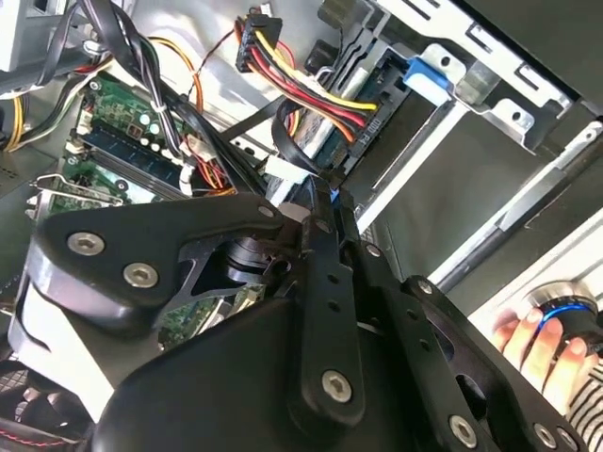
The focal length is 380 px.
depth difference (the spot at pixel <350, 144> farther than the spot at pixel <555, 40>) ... 3.4 cm.
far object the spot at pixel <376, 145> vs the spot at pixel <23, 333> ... The spot at pixel <376, 145>.
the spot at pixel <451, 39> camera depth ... 11.9 cm.
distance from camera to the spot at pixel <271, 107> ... 25.6 cm.
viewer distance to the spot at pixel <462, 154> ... 23.9 cm.
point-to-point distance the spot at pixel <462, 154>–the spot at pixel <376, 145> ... 11.0 cm.
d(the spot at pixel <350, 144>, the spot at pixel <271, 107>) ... 12.4 cm.
